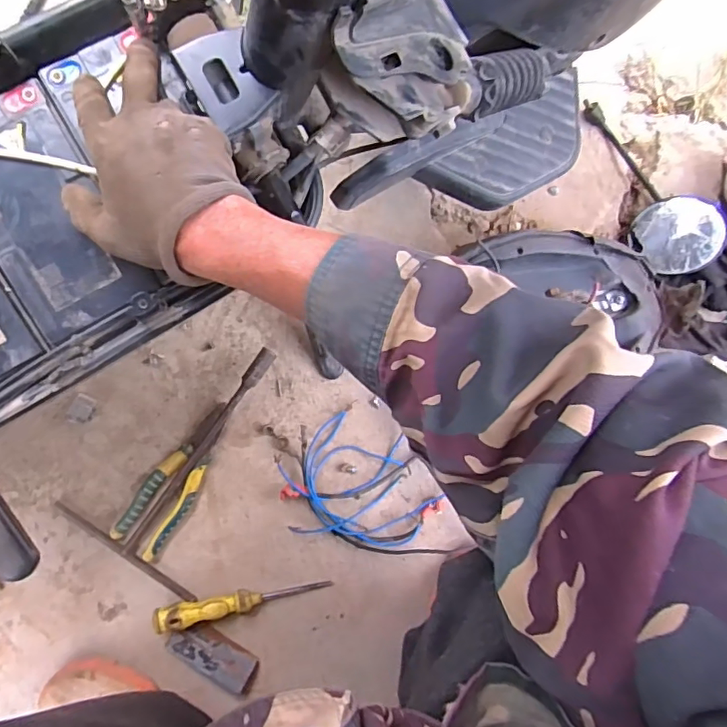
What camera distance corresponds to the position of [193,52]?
34.6cm

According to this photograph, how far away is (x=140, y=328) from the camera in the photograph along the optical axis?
40.5 cm

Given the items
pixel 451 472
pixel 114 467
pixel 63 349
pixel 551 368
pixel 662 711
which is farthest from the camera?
pixel 114 467

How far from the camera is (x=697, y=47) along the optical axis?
0.93m

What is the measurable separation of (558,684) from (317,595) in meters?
0.44

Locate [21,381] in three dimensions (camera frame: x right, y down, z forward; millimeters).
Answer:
(-269, 14, 383)

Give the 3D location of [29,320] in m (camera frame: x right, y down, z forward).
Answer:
(-0.261, -0.034, 0.382)

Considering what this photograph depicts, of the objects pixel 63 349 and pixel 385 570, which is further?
pixel 385 570

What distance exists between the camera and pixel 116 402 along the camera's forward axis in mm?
593

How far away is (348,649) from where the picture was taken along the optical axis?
62.0 centimetres

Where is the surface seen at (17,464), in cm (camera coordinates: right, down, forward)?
(-40.5, 11.9, 57.1)

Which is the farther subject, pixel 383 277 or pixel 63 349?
pixel 63 349

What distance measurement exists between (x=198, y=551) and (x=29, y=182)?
1.412ft

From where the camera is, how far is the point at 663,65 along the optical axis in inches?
37.45

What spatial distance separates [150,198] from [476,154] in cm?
32.7

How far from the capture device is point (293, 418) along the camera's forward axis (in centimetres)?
63.3

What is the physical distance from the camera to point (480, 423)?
263 millimetres

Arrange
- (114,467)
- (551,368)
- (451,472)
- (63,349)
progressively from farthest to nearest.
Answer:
(114,467) → (63,349) → (451,472) → (551,368)

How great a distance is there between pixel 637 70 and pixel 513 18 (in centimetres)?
72.2

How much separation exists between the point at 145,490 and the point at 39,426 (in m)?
0.15

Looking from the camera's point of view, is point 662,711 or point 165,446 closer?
point 662,711

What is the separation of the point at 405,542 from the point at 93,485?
1.239 ft

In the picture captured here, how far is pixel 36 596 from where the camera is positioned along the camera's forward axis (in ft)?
1.85
